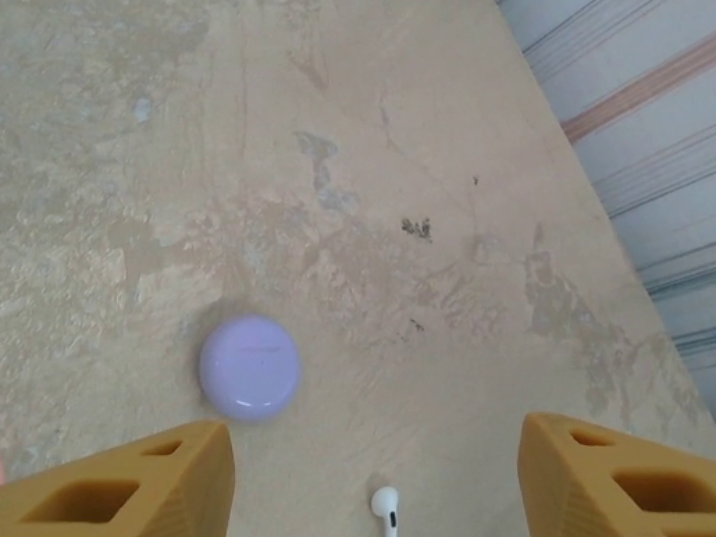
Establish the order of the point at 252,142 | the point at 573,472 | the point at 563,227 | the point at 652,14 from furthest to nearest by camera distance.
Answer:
1. the point at 652,14
2. the point at 563,227
3. the point at 252,142
4. the point at 573,472

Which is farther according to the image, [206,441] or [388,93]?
[388,93]

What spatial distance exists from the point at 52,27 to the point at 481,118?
0.364m

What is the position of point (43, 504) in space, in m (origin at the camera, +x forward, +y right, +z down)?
(0.066, -0.037, 0.028)

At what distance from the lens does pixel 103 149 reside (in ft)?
0.875

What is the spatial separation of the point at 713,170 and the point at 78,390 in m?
0.650

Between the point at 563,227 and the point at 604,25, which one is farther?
the point at 604,25

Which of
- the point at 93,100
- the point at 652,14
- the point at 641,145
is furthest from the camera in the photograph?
the point at 641,145

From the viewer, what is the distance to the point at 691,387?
1.959 feet

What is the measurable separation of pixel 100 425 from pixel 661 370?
0.542 metres

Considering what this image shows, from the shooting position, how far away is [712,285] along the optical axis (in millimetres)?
628

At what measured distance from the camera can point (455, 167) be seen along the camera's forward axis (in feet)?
1.488

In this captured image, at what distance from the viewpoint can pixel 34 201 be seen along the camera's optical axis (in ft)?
0.785

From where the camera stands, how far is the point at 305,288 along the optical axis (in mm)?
315

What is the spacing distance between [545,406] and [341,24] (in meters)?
0.339

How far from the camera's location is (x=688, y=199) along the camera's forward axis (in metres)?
0.618

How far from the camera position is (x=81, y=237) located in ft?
0.808

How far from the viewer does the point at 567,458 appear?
0.241 feet

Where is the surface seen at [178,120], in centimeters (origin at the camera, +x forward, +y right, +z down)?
(29.9, -9.9, -8.2)

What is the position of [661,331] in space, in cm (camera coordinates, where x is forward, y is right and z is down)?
(59.7, 33.6, 7.0)

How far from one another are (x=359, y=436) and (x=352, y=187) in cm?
16.1

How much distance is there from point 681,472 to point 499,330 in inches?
13.90

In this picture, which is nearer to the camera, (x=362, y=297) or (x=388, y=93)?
(x=362, y=297)
